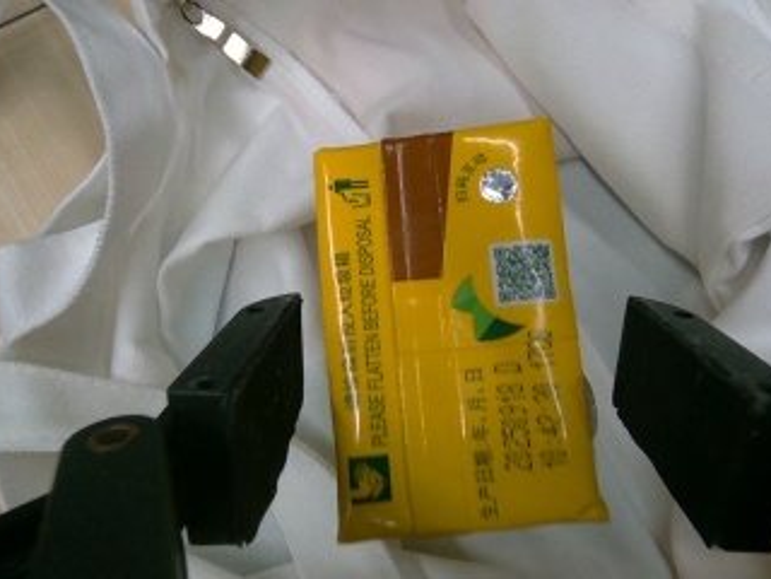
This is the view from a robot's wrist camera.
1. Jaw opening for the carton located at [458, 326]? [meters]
0.039
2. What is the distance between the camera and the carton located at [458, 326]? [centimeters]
8.0
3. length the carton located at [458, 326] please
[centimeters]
6.2
